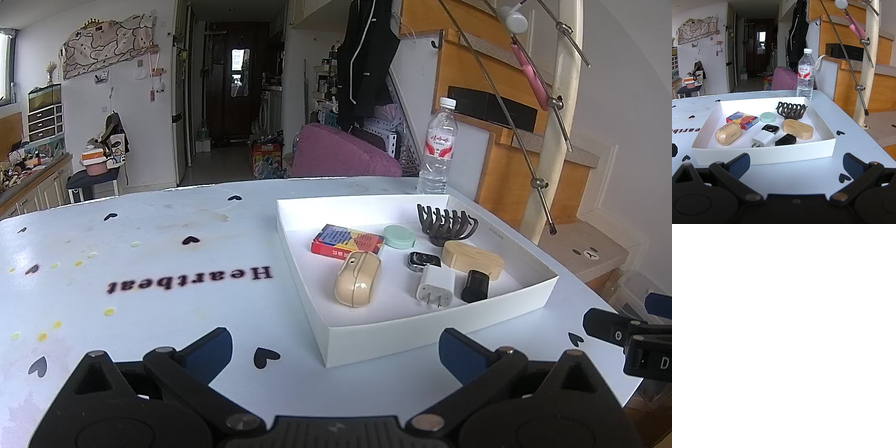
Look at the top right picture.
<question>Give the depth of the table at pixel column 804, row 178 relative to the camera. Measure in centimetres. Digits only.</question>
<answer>26.5</answer>
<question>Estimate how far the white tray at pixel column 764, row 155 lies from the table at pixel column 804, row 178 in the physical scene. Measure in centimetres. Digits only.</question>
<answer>9.1</answer>
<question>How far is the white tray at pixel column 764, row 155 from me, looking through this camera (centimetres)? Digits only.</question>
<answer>28.8</answer>
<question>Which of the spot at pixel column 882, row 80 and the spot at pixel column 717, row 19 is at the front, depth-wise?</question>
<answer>spot at pixel column 882, row 80</answer>
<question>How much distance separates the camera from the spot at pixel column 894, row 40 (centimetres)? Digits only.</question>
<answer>75.5</answer>
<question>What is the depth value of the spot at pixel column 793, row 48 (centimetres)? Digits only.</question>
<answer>101.7</answer>
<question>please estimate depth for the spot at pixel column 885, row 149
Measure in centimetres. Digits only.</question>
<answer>48.7</answer>
